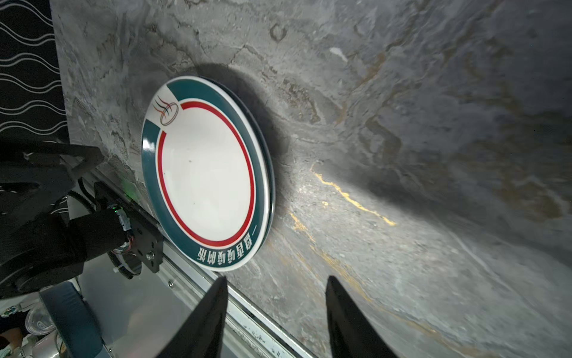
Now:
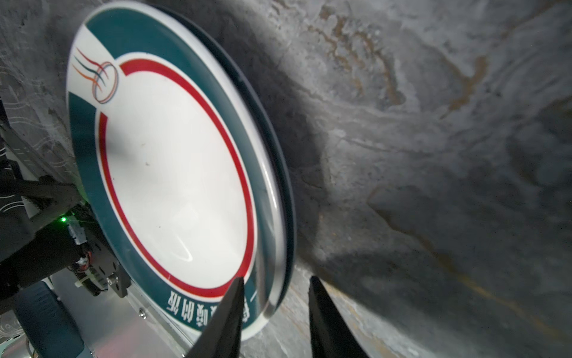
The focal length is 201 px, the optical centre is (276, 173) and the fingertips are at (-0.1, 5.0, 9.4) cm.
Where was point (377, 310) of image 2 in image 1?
[322, 233]
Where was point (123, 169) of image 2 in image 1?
[173, 165]
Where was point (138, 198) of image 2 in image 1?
[181, 185]
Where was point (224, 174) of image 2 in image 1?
[238, 161]
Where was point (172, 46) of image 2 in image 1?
[212, 95]
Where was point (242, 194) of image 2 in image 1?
[247, 171]
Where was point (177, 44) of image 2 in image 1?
[215, 94]
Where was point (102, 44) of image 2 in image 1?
[173, 94]
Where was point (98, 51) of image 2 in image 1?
[169, 97]
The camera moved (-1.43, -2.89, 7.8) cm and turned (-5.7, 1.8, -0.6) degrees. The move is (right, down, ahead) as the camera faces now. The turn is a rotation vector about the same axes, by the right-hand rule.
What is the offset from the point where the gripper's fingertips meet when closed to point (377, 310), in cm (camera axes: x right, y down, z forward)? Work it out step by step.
In image 1: (322, 233)
Lens distortion: small
With the camera's turn undone = (322, 233) rotated by (5.7, -1.8, 0.6) degrees = (314, 212)
Disparity in y = 212 - 310 = -98 px
Pixels from centre = 212 - 173 = 39 px
Depth = (focal length × move down - pixels from centre × move ahead) / disparity = (201 × (-2.89) - 39 × 7.8) / (-98) = (-580.89 - 304.2) / (-98) = -885.09 / (-98) = 9.0 cm
Right of the camera ≈ 4.6 cm
Down from the camera ≈ 5.8 cm
From the fingertips = (right, down, depth) - fingertips = (4.6, 5.8, 9.0) - (-0.1, 5.0, 9.4) = (4.7, 0.8, -0.4) cm
Between the fingers? maybe
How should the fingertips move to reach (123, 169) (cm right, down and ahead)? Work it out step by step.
In image 1: (173, 165)
Lens distortion: small
With the camera's turn undone = (173, 165) rotated by (5.7, -1.8, 0.6) degrees = (164, 143)
Disparity in x = 164 - 123 = 41 px
Pixels from centre = 164 - 276 = -112 px
Depth = (focal length × move right - pixels from centre × move ahead) / disparity = (201 × (-1.43) - (-112) × 7.8) / 41 = (-287.43 - (-873.6)) / 41 = 586.17 / 41 = 14.3 cm
Right of the camera = (x - centre x) × depth / focal length = (123 - 276) × 14.3 / 201 = -10.9 cm
Down from the camera = (y - centre y) × depth / focal length = (169 - 173) × 14.3 / 201 = -0.3 cm
From the fingertips = (right, down, depth) - fingertips = (-10.9, -0.3, 14.3) - (-0.1, 5.0, 9.4) = (-10.8, -5.3, 4.9) cm
Between the fingers? no
